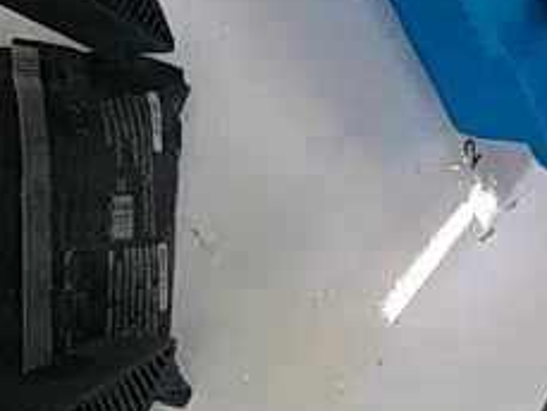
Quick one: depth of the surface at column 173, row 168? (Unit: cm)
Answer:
22.6 cm
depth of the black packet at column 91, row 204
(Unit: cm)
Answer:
20.9 cm
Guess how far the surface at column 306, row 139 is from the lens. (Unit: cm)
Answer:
27.0 cm
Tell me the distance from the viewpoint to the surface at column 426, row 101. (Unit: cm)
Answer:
31.5 cm
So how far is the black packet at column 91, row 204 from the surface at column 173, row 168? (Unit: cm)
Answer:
3.5 cm
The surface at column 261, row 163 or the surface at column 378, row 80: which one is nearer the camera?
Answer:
The surface at column 261, row 163
